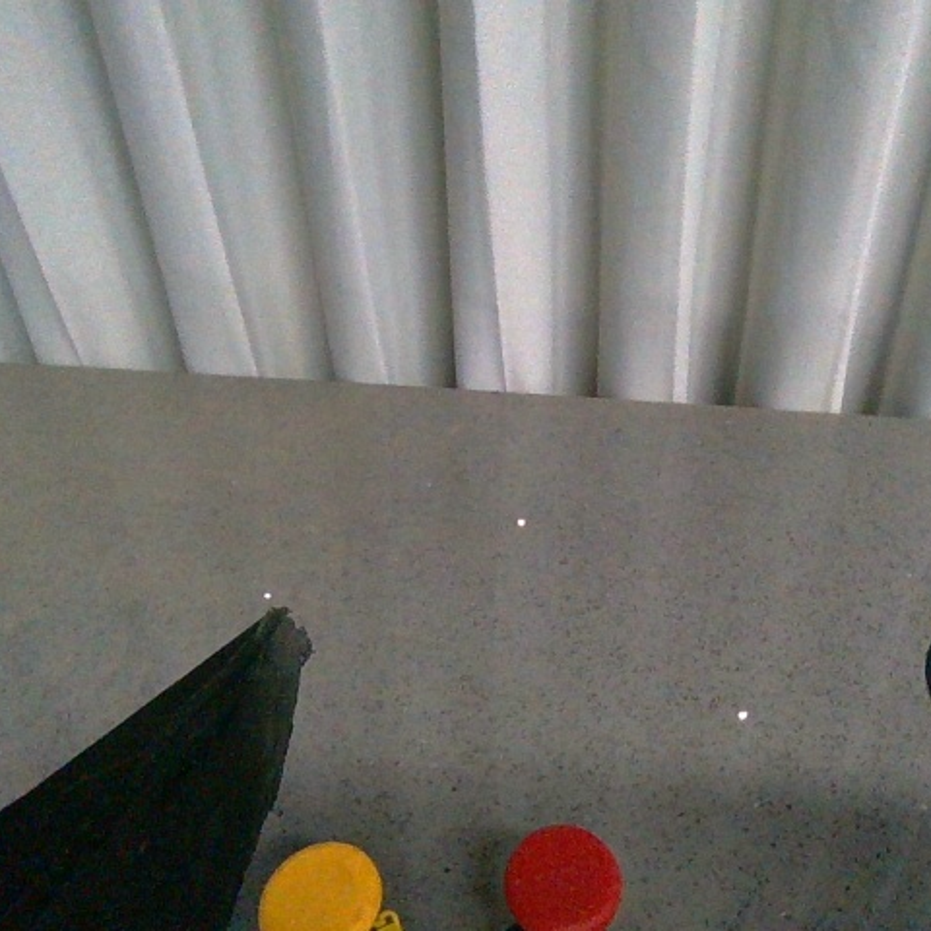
[request] Reading the scene left to right like a line of text, which comes first, the red button near <561, 879> or the yellow button near <321, 895>?
[reply] the yellow button
[request] If the red button near <561, 879> and the yellow button near <321, 895> got mixed up and traded places, where would the yellow button near <321, 895> sit relative to the red button near <561, 879> afterward, right or left?
[reply] right
